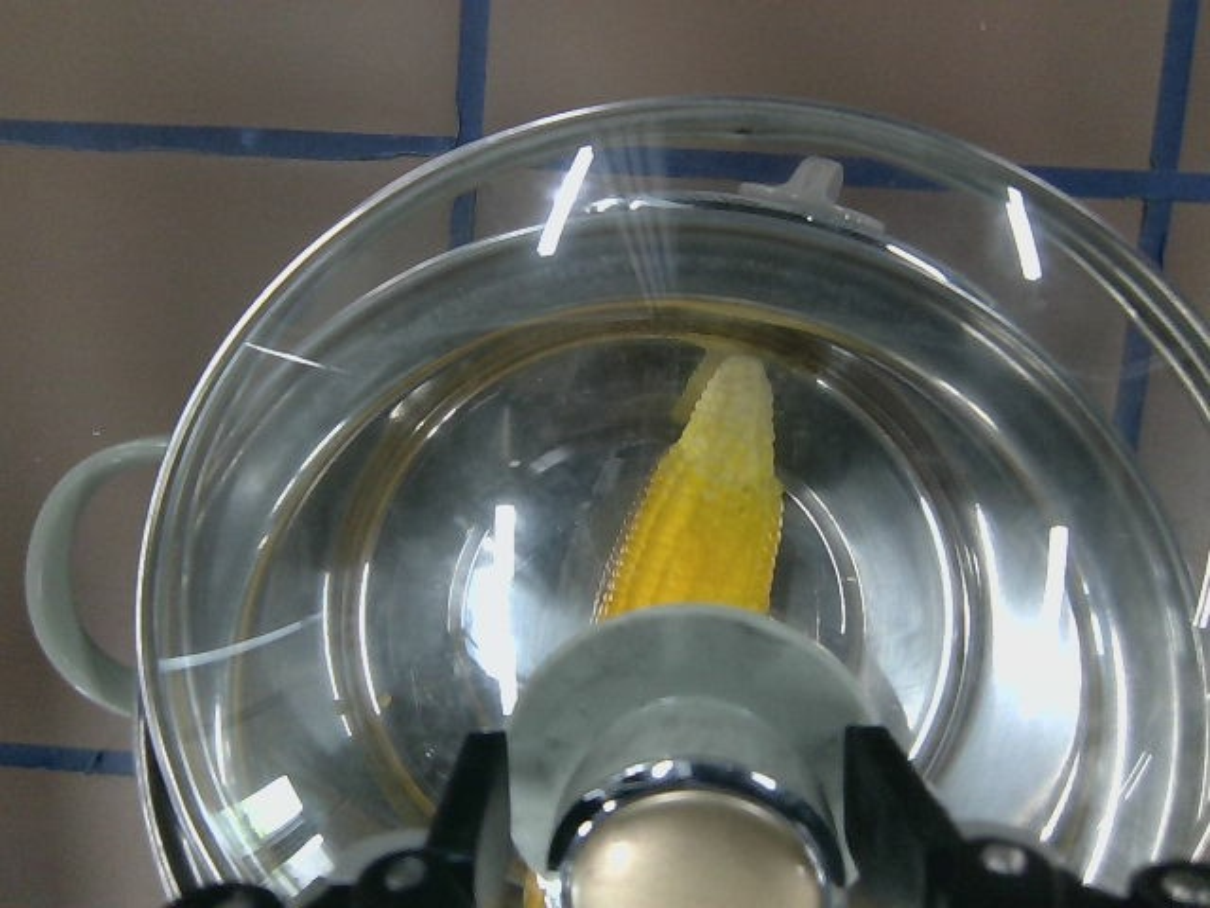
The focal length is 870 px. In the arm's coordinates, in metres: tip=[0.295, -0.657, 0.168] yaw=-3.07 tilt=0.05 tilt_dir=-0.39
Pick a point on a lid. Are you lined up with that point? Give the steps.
Lid: pixel (418, 445)
Where the gripper would land: (675, 776)
Error right in the picture ≈ -0.070 m
Error up in the picture ≈ 0.055 m
Picture right, in the arm's axes = (cos(yaw), sin(yaw)) = (cos(-3.07), sin(-3.07)) = (-0.997, -0.072)
Picture up, in the arm's axes = (-sin(yaw), cos(yaw)) = (0.072, -0.997)
Move = error right × picture right + error up × picture up = -0.070 × (-0.997, -0.072) + 0.055 × (0.072, -0.997) = (0.074, -0.050) m
Target = tip + move = (0.295, -0.657) + (0.074, -0.050) = (0.369, -0.707) m
Distance to move = √(0.074² + (-0.050)²) = 0.089 m
Lined up (within 0.02 m)? 0.089 ≥ 0.02, so no
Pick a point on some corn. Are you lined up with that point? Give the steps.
Corn: pixel (700, 540)
Where the gripper would land: (675, 776)
Error right in the picture ≈ 0.009 m
Error up in the picture ≈ 0.029 m
Picture right, in the arm's axes = (cos(yaw), sin(yaw)) = (cos(-3.07), sin(-3.07)) = (-0.997, -0.072)
Picture up, in the arm's axes = (-sin(yaw), cos(yaw)) = (0.072, -0.997)
Move = error right × picture right + error up × picture up = 0.009 × (-0.997, -0.072) + 0.029 × (0.072, -0.997) = (-0.007, -0.030) m
Target = tip + move = (0.295, -0.657) + (-0.007, -0.030) = (0.288, -0.687) m
Distance to move = √((-0.007)² + (-0.030)²) = 0.031 m
Lined up (within 0.02 m)? 0.031 ≥ 0.02, so no
